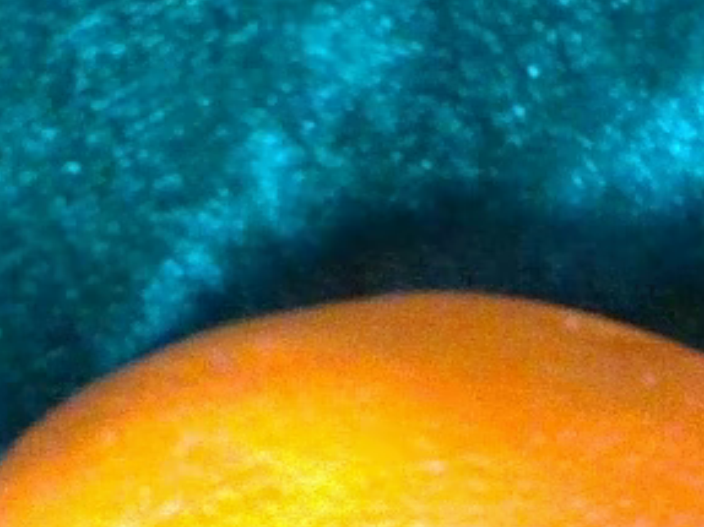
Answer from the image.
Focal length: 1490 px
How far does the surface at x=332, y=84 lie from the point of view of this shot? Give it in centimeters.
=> 11.1 centimeters
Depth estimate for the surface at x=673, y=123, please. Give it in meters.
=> 0.113 meters
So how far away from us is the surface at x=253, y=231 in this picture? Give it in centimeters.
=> 11.5 centimeters
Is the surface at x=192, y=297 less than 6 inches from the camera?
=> yes
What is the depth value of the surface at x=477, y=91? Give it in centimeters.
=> 11.2 centimeters
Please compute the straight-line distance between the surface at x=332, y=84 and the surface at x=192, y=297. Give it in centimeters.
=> 2.0 centimeters
